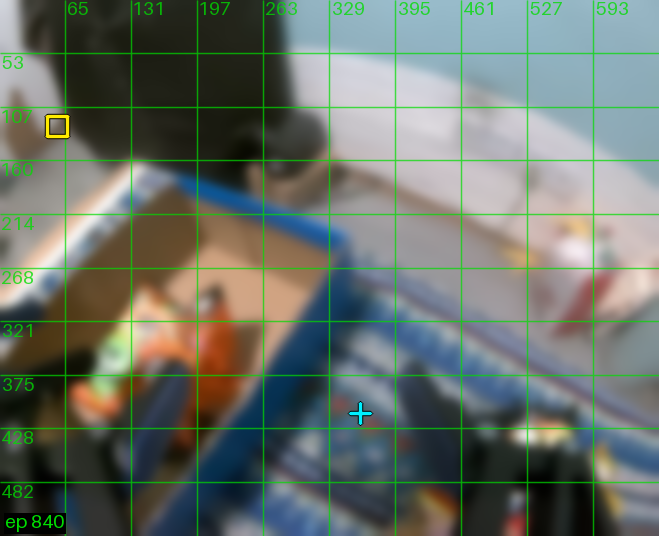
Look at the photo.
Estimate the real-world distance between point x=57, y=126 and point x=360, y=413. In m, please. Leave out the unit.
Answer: 2.673
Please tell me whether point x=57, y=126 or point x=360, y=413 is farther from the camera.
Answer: point x=57, y=126
